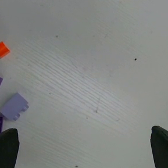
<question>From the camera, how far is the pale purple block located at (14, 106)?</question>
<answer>Looks like 0.284 metres.</answer>
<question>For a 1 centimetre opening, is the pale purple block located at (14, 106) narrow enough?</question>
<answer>No.</answer>
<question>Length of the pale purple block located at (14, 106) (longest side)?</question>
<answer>around 0.033 metres</answer>
